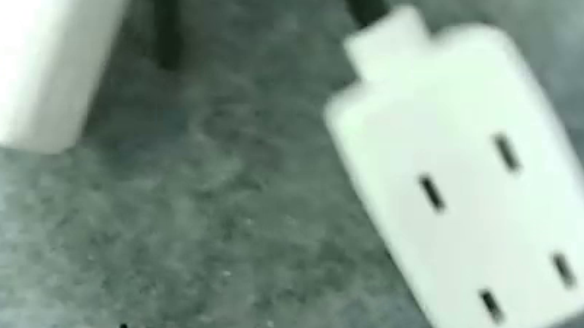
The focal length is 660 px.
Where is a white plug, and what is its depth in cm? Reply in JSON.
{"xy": [460, 161], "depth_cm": 9.9}
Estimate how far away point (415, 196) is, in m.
0.101
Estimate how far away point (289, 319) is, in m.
0.127
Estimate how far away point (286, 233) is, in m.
0.123
